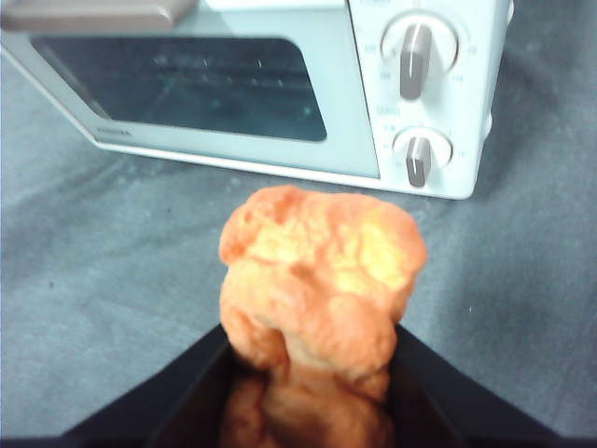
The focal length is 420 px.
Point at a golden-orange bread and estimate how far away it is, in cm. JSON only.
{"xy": [317, 281], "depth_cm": 9.0}
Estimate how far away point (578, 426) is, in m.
0.237
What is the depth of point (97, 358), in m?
0.333
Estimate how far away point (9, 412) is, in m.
0.327
